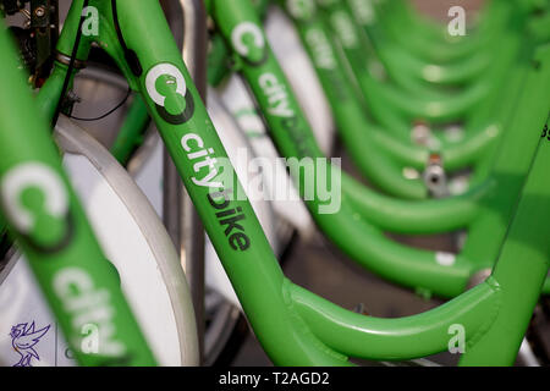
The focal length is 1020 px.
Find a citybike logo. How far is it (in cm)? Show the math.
Location: (197, 148)
Edge pixels: (160, 65), (241, 248)
Apparent size = sqrt((241 - 160)^2 + (248 - 65)^2) = 200 px
Real size ≈ 26.3 cm
Distance from the camera = focal length * real size / apparent size = 1020 * 26.3 / 200 = 134.1 cm
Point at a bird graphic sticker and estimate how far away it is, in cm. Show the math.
Location: (26, 342)
Edge pixels: (23, 365), (27, 323)
Apparent size = sqrt((27 - 23)^2 + (365 - 323)^2) = 42 px
Real size ≈ 5.9 cm
Distance from the camera = focal length * real size / apparent size = 1020 * 5.9 / 42 = 143.3 cm
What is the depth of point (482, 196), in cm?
188.7
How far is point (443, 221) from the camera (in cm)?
191.8
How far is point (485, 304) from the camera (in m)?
1.47
